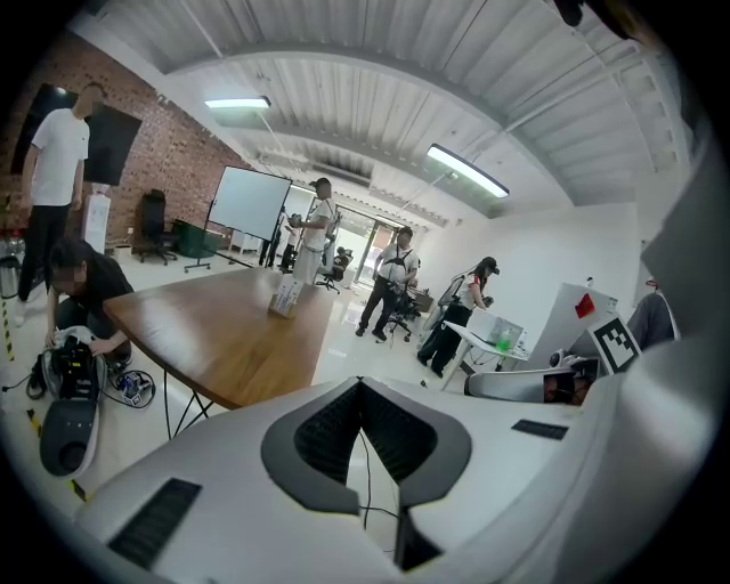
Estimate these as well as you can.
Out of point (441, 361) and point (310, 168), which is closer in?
It's point (441, 361).
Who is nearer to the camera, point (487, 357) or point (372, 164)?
Point (487, 357) is the nearer one.
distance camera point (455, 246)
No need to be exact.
Depth: 393 centimetres.
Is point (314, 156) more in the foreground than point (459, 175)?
no
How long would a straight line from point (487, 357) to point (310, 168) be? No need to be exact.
Around 498 centimetres.
